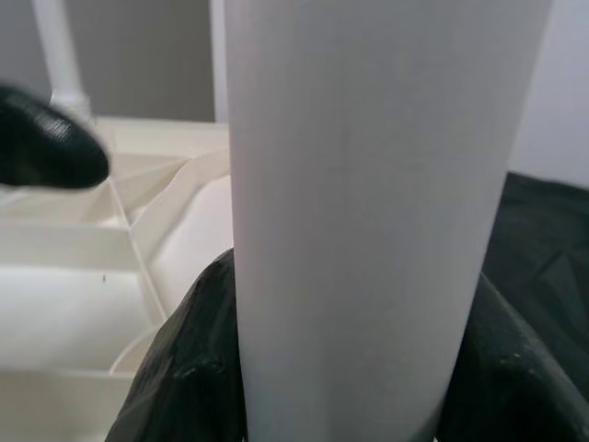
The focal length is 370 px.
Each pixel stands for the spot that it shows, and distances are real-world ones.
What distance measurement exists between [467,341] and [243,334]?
35 mm

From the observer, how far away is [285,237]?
0.172 ft

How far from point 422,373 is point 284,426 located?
2.4 centimetres

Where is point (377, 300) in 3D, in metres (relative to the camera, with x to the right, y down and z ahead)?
(0.012, 0.012, 0.052)

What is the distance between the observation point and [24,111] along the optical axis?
9.5 cm

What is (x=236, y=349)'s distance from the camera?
0.06 meters

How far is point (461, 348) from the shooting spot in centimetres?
5.8

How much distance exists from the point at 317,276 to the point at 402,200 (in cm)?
1.6

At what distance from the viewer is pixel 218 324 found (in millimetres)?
61

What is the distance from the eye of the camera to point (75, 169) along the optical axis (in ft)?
0.33

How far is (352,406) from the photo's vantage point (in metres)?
0.06

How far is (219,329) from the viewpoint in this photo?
0.06 m

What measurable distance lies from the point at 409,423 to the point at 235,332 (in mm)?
31

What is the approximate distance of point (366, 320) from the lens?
53 millimetres

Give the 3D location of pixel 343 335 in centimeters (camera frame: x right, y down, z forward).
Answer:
(0.7, 1.7, 5.4)

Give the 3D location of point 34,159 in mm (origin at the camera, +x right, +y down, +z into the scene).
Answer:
(-70, -15, 101)
